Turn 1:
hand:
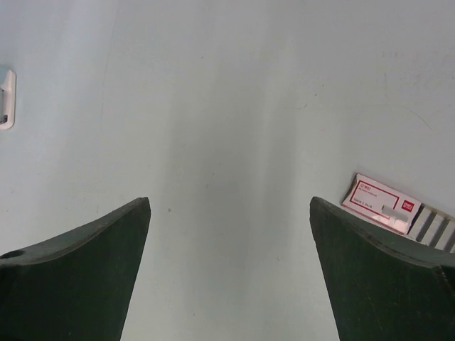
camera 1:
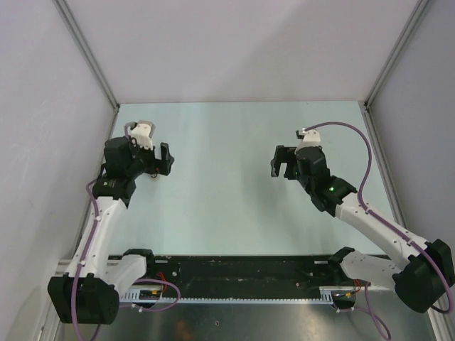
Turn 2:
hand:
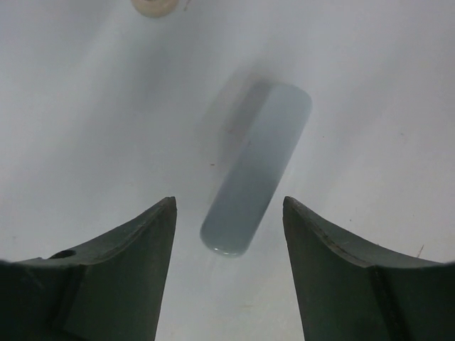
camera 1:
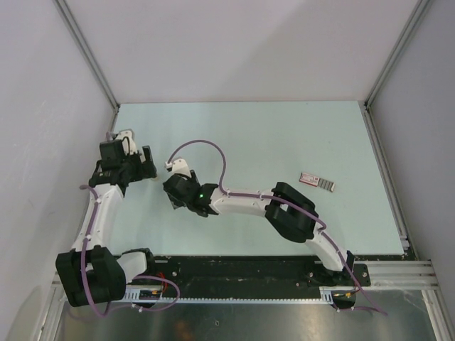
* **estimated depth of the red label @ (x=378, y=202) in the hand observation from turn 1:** 29.3 cm
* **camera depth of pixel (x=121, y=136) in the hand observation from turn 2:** 20.3 cm
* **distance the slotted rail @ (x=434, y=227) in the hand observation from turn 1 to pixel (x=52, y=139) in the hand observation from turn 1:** 52.0 cm
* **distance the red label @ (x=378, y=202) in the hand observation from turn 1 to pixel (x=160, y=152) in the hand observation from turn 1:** 27.3 cm
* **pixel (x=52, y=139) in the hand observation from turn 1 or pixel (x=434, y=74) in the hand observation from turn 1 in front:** Pixel (x=434, y=74) in the hand observation from turn 1
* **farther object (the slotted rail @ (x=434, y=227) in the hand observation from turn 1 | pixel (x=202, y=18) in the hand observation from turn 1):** Pixel (x=202, y=18) in the hand observation from turn 1
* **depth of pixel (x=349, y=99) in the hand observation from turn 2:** 19.2 cm
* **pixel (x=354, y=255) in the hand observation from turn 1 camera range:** 9.6 cm
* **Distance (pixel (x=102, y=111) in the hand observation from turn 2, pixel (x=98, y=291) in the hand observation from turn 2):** 17.0 cm
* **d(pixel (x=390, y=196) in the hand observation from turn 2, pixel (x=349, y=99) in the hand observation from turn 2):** 7.2 cm
